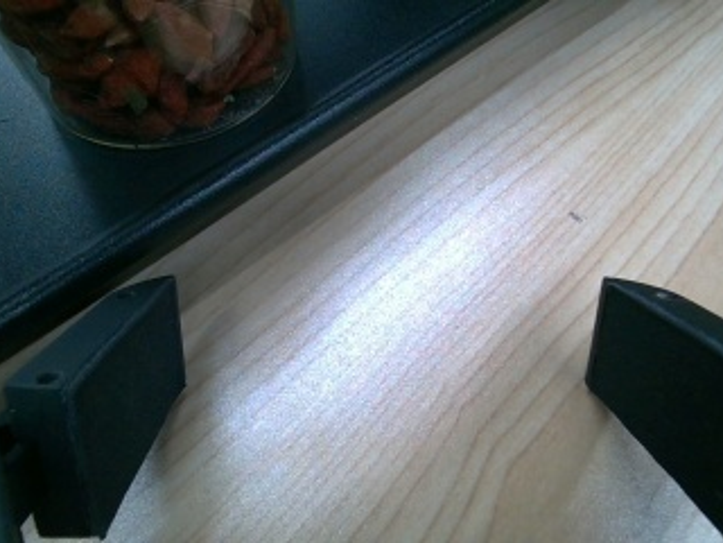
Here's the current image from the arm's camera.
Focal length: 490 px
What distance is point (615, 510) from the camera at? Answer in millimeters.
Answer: 91 mm
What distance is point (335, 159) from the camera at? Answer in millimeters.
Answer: 128 mm
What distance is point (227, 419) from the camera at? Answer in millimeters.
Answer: 96 mm
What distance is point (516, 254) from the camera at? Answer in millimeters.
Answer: 116 mm
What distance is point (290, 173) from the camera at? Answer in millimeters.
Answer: 125 mm
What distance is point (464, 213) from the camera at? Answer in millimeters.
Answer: 121 mm
